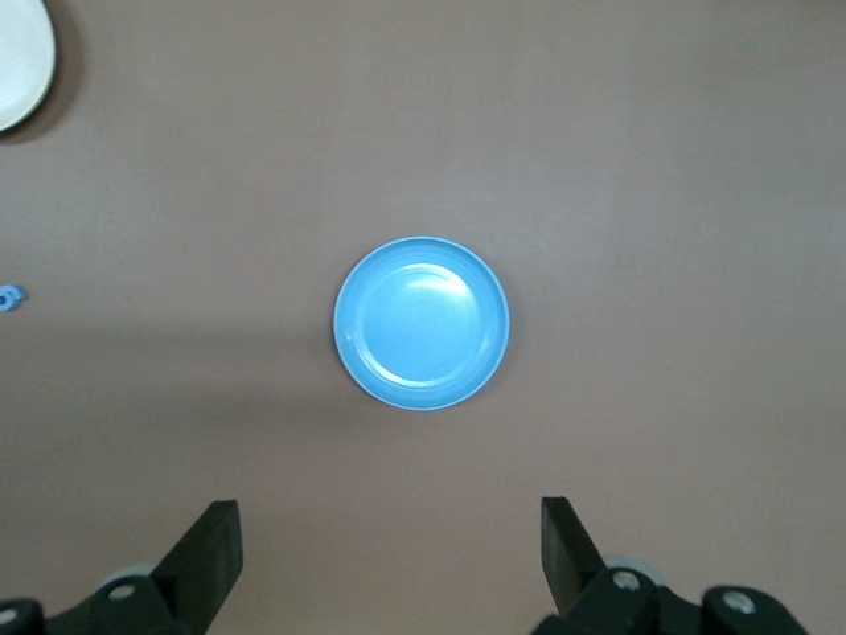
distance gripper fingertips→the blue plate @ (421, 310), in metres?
The fingertips are 0.436 metres from the blue plate @ (421, 310).

